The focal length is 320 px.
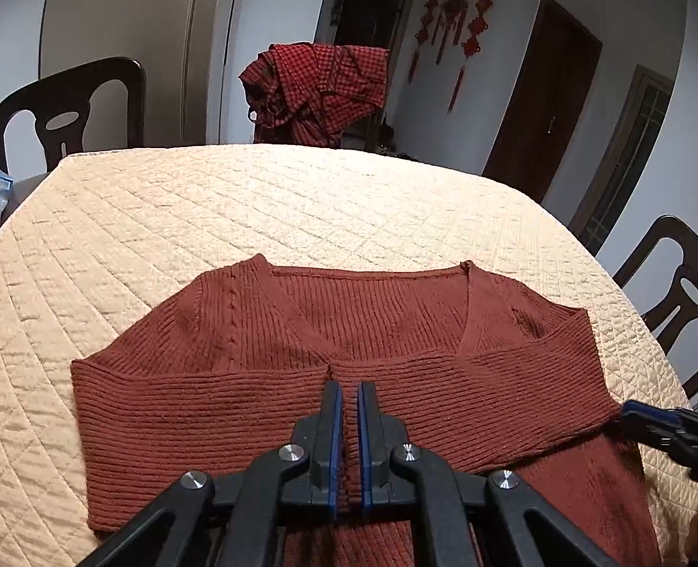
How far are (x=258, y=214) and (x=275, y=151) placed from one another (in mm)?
190

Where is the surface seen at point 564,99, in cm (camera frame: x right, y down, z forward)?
(181.0, -159.0, 187.7)

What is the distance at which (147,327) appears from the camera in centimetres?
16.5

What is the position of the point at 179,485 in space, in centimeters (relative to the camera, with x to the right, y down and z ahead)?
(-4.2, 4.9, 5.8)

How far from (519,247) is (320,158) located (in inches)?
11.87

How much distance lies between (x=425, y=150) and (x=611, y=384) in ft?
9.100

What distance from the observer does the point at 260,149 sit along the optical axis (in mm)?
433

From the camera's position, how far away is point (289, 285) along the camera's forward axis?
21.9cm

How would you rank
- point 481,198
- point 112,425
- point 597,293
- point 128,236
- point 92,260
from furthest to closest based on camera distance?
point 481,198
point 597,293
point 128,236
point 92,260
point 112,425

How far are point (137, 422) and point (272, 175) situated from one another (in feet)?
1.058

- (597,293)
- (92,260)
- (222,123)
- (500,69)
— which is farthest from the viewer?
(500,69)

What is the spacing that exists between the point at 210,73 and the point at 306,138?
374mm

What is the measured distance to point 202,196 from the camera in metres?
0.304

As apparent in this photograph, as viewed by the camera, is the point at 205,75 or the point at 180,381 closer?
the point at 180,381

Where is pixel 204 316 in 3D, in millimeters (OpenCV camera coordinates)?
(-86, 18, 173)

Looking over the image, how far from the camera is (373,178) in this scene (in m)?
0.418

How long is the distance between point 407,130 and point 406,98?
357 millimetres

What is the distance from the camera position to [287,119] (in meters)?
0.866

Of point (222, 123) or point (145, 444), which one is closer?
point (145, 444)

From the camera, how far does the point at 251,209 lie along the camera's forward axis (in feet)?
0.982

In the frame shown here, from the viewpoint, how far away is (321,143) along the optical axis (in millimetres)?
943

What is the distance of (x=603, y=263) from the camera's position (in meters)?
1.118
